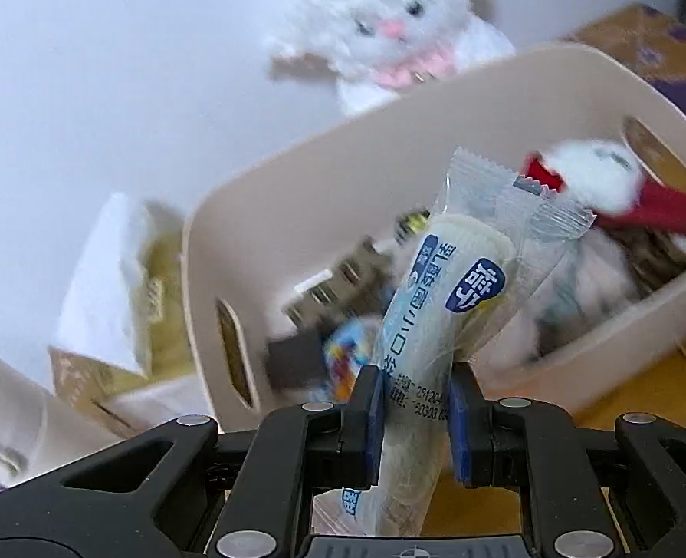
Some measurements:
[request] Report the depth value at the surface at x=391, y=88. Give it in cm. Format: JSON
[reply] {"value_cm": 37.0}
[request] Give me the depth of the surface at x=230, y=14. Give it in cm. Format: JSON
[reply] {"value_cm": 38.6}
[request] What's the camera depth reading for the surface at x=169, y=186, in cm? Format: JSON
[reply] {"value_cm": 45.2}
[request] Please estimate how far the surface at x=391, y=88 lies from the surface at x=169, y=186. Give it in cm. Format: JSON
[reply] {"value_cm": 19.6}
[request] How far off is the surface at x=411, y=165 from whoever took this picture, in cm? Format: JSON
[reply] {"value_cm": 38.3}
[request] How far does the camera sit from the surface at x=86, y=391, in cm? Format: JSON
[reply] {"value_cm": 35.7}
